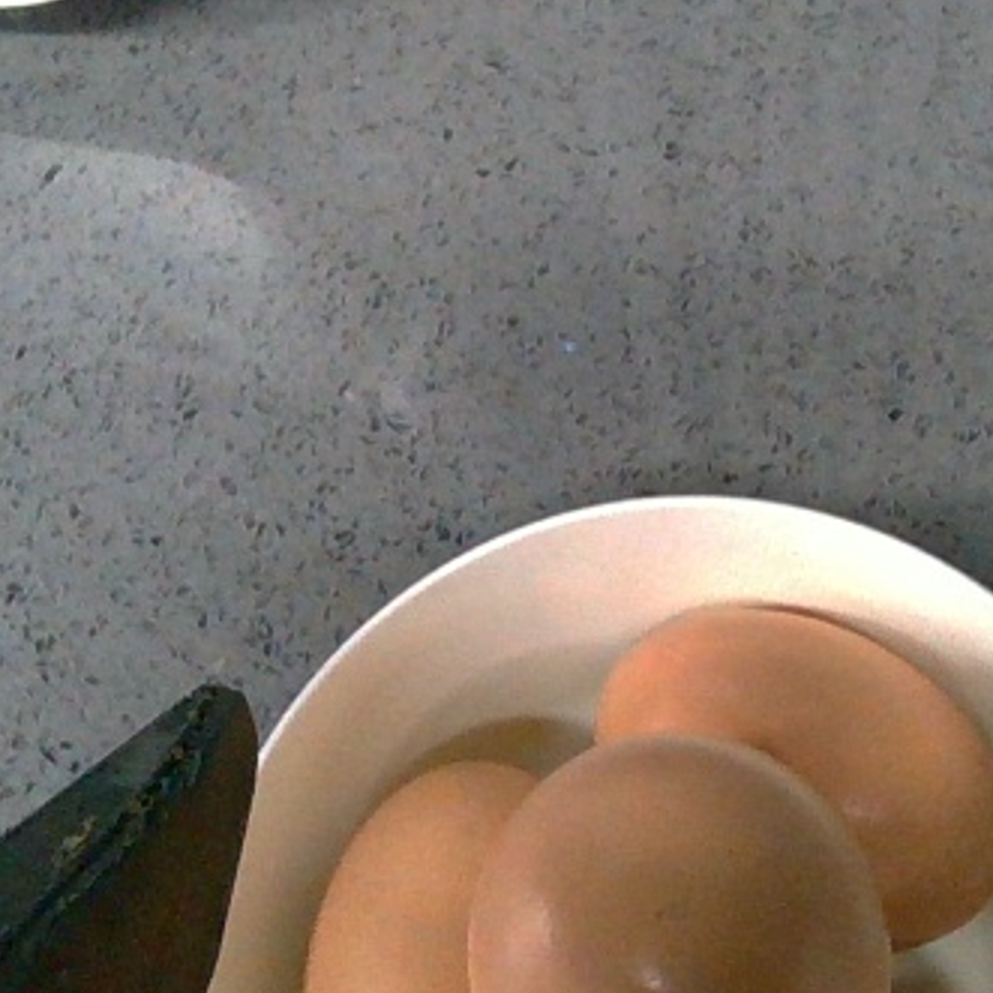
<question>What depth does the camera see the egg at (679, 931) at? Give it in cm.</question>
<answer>about 10.3 centimetres</answer>
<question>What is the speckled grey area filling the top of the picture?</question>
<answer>A speckled grey countertop</answer>
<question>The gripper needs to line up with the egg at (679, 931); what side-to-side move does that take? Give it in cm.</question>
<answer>left: 0.3 centimetres</answer>
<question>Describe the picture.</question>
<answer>Three brown eggs sit in a white bowl on a speckled grey surface, with a dark gripper finger at the lower left.</answer>
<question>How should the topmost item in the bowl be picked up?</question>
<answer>Grip it gently around its sides with light, even pressure so the shell doesn't crack.</answer>
